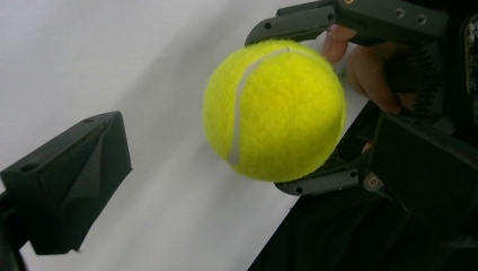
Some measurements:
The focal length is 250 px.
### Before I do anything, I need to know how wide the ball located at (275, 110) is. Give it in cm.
That'd be about 5.8 cm.

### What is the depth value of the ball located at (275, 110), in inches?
I'd estimate 3.4 in.

